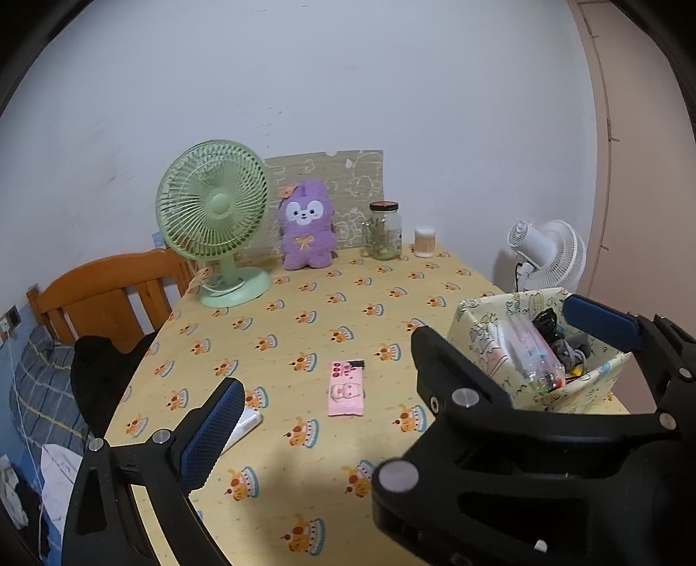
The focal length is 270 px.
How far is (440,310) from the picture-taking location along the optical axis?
45.2 centimetres

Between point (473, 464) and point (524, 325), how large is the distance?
27.0cm

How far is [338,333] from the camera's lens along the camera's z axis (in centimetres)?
41.4

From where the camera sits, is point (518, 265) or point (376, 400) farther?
point (518, 265)

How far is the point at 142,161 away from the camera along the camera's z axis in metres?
0.50

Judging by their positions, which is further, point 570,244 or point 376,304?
point 570,244

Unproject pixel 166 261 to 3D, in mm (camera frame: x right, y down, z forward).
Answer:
(-528, -122, 628)

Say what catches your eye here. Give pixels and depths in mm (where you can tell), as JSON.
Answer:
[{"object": "glass jar", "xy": [384, 231]}, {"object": "small cotton-swab tub", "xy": [425, 242], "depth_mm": 660}, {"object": "green desk fan", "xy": [215, 218], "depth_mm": 386}, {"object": "white tube", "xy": [246, 425], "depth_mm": 253}, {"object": "pink flat pack", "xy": [346, 389], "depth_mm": 302}, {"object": "printed fabric bin", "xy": [483, 325]}]

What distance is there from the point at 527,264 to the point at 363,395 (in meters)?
0.73

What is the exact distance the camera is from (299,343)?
39.8 centimetres

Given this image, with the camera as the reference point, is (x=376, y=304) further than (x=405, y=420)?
Yes

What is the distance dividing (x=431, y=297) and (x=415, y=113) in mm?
528

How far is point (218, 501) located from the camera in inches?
7.13

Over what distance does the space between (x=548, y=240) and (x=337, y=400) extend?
811 millimetres

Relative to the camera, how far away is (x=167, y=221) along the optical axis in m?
0.35

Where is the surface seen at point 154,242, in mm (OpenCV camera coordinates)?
(-576, -183, 616)

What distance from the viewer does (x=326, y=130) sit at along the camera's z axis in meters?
0.59

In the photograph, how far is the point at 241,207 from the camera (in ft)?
1.39
